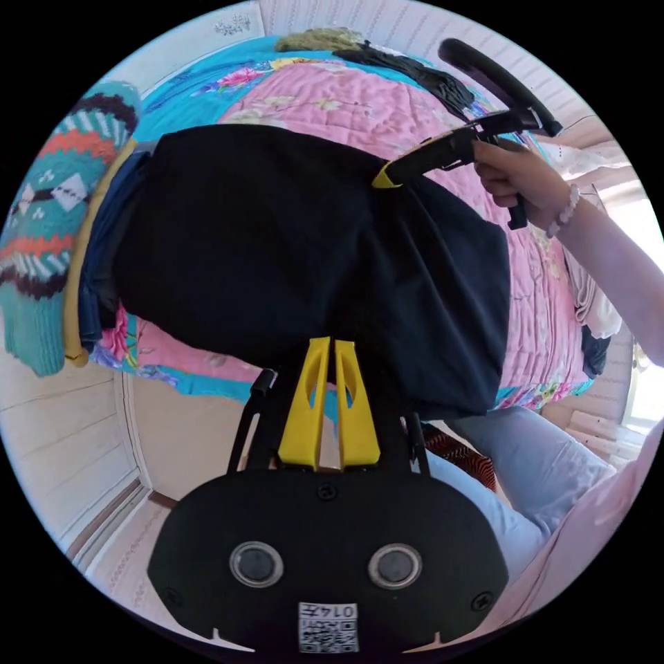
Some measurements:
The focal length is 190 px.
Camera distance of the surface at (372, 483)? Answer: Close to 4.8 centimetres.
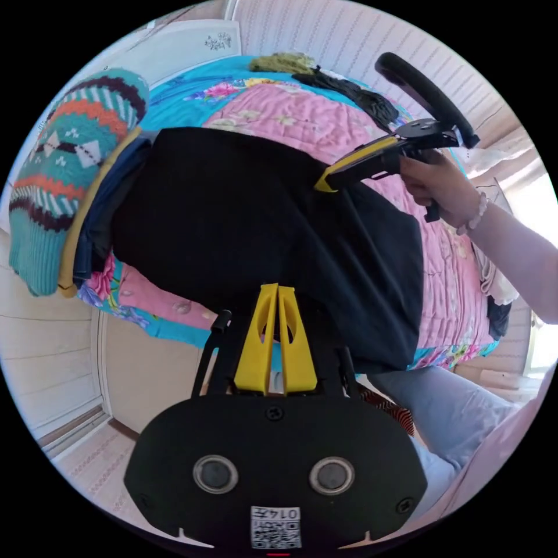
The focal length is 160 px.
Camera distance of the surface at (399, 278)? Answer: Close to 26.8 centimetres.
